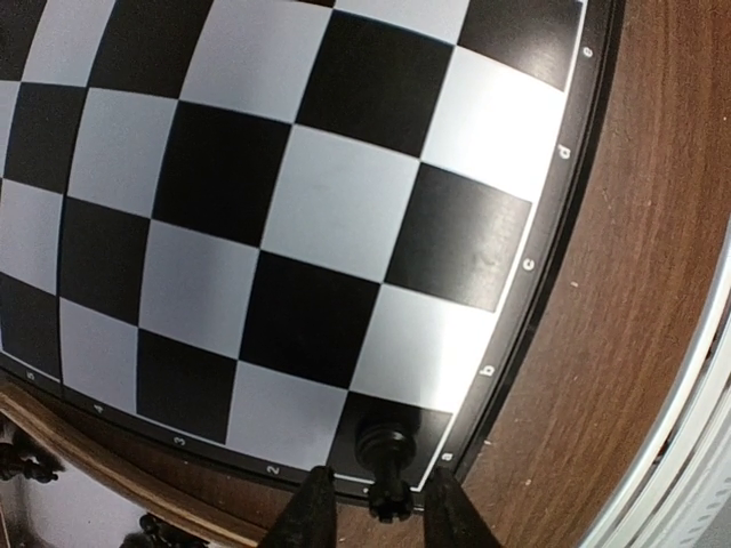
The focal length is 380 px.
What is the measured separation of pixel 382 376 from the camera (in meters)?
0.102

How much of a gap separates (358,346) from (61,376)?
0.104m

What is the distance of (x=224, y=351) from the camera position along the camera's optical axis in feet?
0.323

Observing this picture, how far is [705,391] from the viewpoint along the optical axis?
5.26 inches

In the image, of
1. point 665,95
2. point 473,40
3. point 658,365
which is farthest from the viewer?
point 658,365

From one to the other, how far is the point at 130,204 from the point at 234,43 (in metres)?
0.050

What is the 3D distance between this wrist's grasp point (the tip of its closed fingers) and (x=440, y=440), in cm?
2.5

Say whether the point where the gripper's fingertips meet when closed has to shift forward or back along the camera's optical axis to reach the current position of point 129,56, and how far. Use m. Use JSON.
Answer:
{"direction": "back", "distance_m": 0.017}

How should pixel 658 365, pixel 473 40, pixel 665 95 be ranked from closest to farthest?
pixel 473 40 → pixel 665 95 → pixel 658 365

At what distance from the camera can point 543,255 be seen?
96 mm

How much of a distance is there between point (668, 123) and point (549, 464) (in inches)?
5.53

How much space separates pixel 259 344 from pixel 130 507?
4.89 inches

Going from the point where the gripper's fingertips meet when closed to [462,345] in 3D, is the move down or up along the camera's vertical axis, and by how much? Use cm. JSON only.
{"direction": "up", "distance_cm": 3.7}

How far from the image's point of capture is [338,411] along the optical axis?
105 millimetres

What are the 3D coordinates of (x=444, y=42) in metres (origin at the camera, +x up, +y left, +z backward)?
(0.060, -0.017, -0.081)

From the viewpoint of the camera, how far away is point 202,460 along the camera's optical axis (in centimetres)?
10.8

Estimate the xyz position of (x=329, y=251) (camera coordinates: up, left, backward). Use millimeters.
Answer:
(8, 11, -93)

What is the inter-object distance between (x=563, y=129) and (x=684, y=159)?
0.070m

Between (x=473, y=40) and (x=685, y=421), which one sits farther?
(x=685, y=421)

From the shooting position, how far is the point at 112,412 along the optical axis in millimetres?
103

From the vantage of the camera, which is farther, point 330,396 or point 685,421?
point 685,421

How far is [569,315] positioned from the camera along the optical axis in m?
0.119

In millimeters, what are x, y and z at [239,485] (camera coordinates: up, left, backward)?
(-78, 53, -130)

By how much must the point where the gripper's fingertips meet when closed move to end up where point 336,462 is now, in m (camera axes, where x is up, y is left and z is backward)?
(-0.002, 0.013, -0.016)

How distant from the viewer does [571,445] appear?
0.440ft

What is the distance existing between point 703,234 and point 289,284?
0.155m
